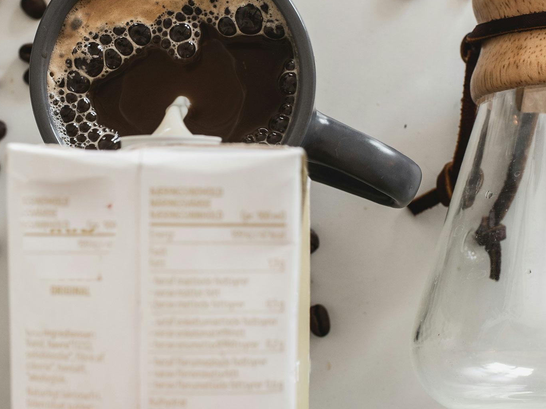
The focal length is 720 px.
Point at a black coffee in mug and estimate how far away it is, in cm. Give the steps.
Pixel: (172, 56)
Edges: (50, 63), (294, 49)
Span in the image = √((294 - 50)² + (63 - 49)²) = 244 px
True span ≈ 7.5 cm
Distance from the camera = focal length · true span / span in the image = 720 · 7.5 / 244 = 22.1 cm
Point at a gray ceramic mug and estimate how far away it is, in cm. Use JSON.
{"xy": [307, 123], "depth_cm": 19.5}
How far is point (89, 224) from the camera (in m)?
0.14
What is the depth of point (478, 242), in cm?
21.6
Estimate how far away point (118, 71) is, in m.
0.23
